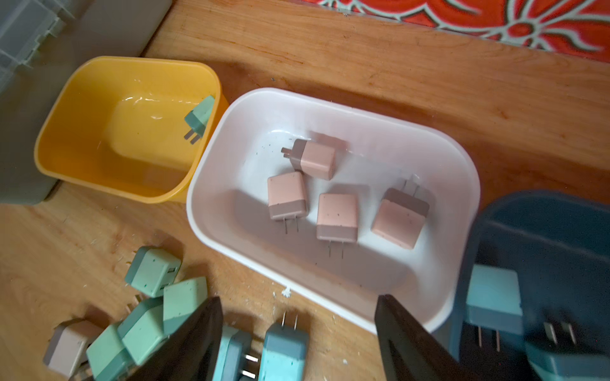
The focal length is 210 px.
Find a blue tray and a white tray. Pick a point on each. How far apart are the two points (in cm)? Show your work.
Blue tray: pixel (538, 233), depth ~ 19.7 cm
White tray: pixel (395, 148), depth ~ 22.1 cm
Offset in the image plane ~ 14.5 cm
Depth offset = 22.1 - 19.7 = 2.4 cm
Distance = sqrt(offset in the image plane**2 + depth offset**2) = sqrt(14.5**2 + 2.4**2) = 14.7 cm
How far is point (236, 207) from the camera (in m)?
0.273
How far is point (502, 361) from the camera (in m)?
0.185
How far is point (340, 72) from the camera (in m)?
0.298
